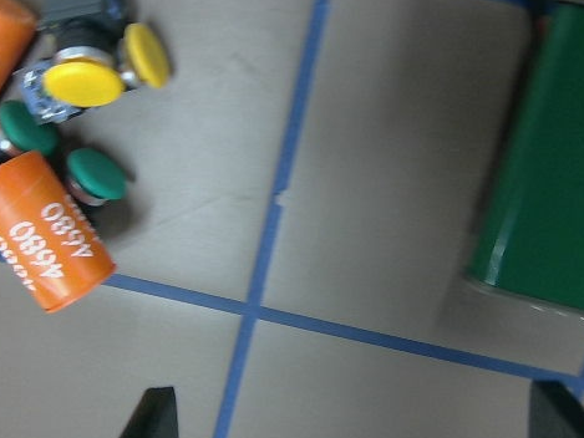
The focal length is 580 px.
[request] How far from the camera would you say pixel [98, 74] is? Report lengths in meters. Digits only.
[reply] 0.292
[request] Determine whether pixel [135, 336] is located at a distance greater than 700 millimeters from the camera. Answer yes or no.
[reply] no
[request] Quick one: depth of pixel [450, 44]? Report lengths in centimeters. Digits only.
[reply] 34.4
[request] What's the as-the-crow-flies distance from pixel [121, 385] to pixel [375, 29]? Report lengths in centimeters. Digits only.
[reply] 30.2
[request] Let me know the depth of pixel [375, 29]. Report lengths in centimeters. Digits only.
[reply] 34.3
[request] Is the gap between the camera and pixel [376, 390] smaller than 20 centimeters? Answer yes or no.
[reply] no
